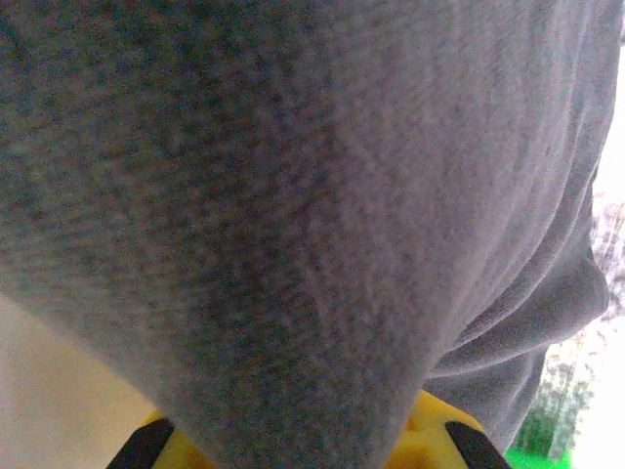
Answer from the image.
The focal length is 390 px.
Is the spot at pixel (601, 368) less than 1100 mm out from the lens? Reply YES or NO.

YES

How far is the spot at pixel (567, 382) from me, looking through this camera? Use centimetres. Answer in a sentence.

Seen from the camera, the spot at pixel (567, 382) lies at a depth of 50.0 cm.

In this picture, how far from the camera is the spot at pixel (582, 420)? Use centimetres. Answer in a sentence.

The distance between the lens and the spot at pixel (582, 420) is 51.9 cm.

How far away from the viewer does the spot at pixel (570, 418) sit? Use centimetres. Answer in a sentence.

The spot at pixel (570, 418) lies at roughly 52.9 cm from the camera.

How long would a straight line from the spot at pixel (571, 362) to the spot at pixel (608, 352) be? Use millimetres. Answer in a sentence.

A straight line from the spot at pixel (571, 362) to the spot at pixel (608, 352) would be 49 mm long.

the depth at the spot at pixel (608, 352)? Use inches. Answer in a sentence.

From where the picture was taken, the spot at pixel (608, 352) is about 17.4 in away.

